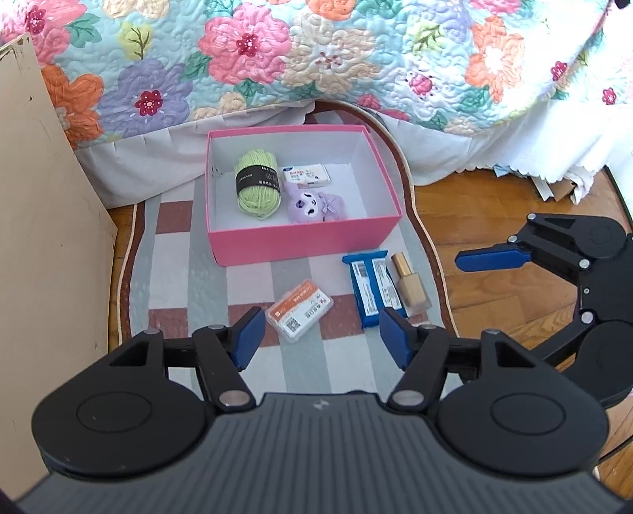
Give the depth of the surface at column 243, row 221 relative to the camera. Answer in a sentence. The distance from the camera to the surface at column 243, row 221 is 488 millimeters.
Is the surface at column 426, row 187 less than 1100 millimeters from the camera? Yes or no? yes
the depth at the surface at column 77, row 214? Answer in a sentence. The surface at column 77, row 214 sits 299 millimeters from the camera.
What distance is the surface at column 378, row 281 from the camera at? Answer in a sentence. The distance from the camera to the surface at column 378, row 281 is 459 millimeters.
How far would I have to move to get from the surface at column 243, row 221 to the surface at column 444, row 206 in a straight line? Answer in a sentence. The distance from the surface at column 243, row 221 to the surface at column 444, row 206 is 424 millimeters.
Guess how far the surface at column 484, row 28 is from the lens. Answer in a sentence. The distance between the lens and the surface at column 484, row 28 is 342 millimeters.
Check which of the surface at column 236, row 93 and the surface at column 444, row 206 is farther from the camera. Answer in a sentence. Depth comparison of the surface at column 236, row 93 and the surface at column 444, row 206: the farther is the surface at column 444, row 206.
